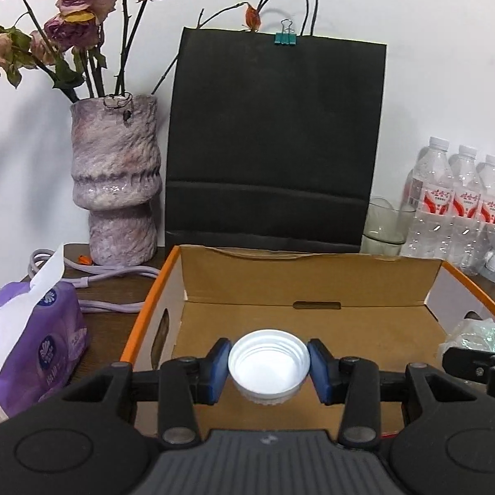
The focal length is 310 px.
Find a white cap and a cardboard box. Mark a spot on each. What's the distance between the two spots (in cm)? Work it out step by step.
White cap: at (268, 364), depth ≈ 13.4 cm
Cardboard box: at (417, 331), depth ≈ 32.9 cm
Difference across the image ≈ 17.7 cm
Depth difference = 32.9 − 13.4 = 19.5 cm
Total distance = √(difference across the image² + depth difference²) = √(17.7² + 19.5²) = 26.3 cm
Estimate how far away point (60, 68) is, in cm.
25.4
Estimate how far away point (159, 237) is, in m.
0.467
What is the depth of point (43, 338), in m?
0.183
